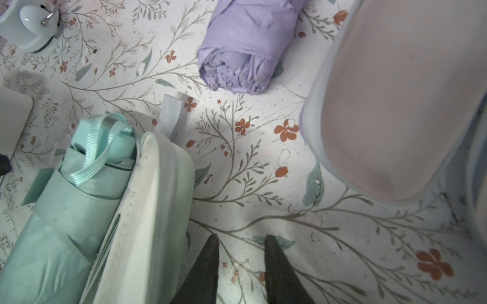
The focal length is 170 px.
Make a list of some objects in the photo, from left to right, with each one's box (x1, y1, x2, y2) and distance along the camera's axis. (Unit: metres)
- mint green folded umbrella: [0, 114, 136, 304], 0.119 m
- purple folded umbrella: [198, 0, 308, 94], 0.109 m

